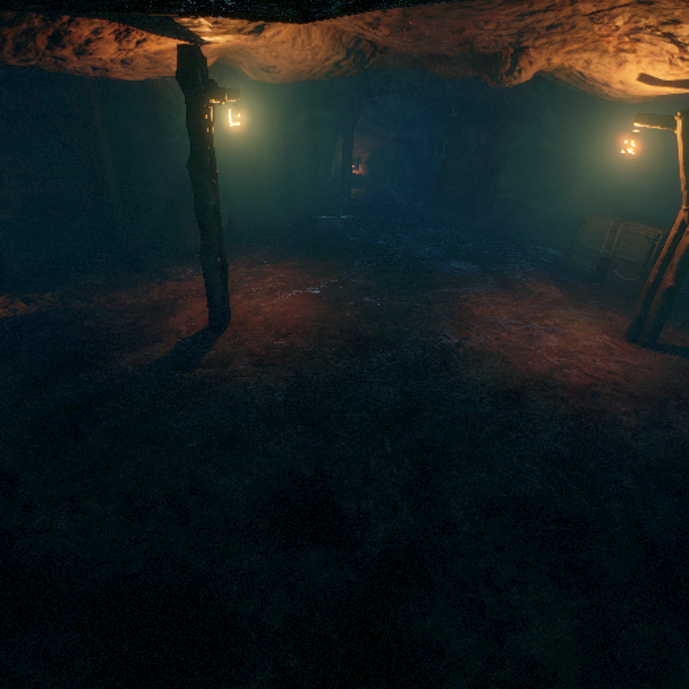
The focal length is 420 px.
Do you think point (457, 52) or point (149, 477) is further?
point (457, 52)

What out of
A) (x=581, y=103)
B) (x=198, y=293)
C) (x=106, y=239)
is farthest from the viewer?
(x=581, y=103)

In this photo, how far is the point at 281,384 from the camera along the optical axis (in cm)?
700

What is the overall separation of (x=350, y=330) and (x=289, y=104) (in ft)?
37.3

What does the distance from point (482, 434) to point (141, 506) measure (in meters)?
4.50

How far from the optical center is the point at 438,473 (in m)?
5.49

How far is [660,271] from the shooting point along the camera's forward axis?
325 inches

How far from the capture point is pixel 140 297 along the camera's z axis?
962 cm

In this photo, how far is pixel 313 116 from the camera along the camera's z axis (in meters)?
16.3

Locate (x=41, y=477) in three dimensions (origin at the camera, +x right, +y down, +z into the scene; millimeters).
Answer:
(-3553, 1560, 4937)

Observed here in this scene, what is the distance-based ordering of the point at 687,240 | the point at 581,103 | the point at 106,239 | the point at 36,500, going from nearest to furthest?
the point at 36,500
the point at 687,240
the point at 106,239
the point at 581,103

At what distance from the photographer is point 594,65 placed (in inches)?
294

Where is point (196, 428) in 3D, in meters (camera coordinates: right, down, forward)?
(-2.05, 1.16, 5.81)

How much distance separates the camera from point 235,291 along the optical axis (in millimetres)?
10260

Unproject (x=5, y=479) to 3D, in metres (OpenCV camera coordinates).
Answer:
(-4.06, 1.63, 5.04)

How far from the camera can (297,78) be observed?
1018 centimetres

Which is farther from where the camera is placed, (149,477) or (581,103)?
(581,103)

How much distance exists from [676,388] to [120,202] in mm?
13705

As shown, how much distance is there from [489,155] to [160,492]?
1610 cm

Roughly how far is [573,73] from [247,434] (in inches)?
376

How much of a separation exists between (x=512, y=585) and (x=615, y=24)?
735 cm

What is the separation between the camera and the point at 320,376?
7233 millimetres

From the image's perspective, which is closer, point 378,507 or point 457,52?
point 378,507
